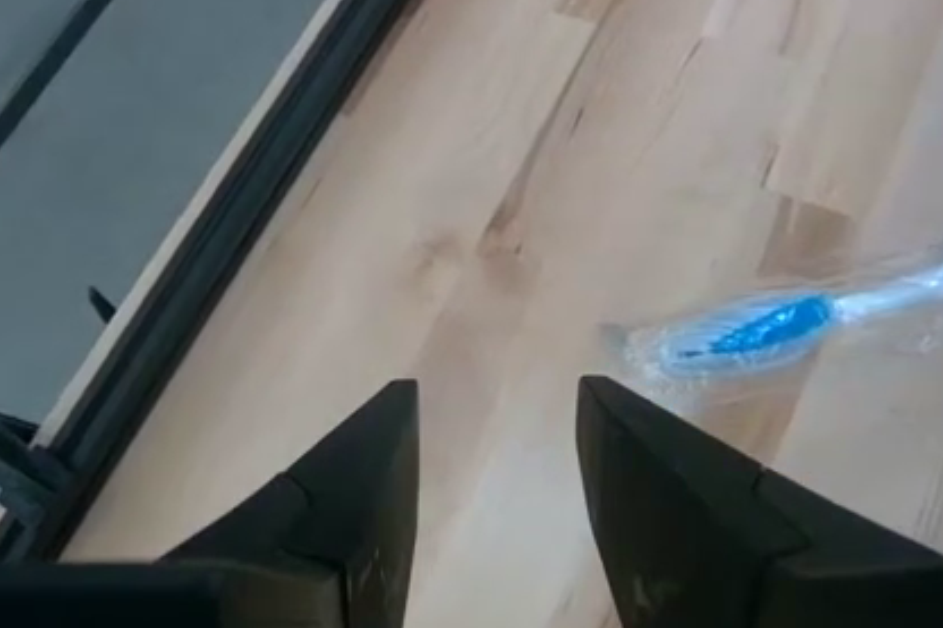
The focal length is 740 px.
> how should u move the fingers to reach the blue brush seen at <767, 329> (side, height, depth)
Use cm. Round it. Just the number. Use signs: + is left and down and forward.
(-5, 0, 2)
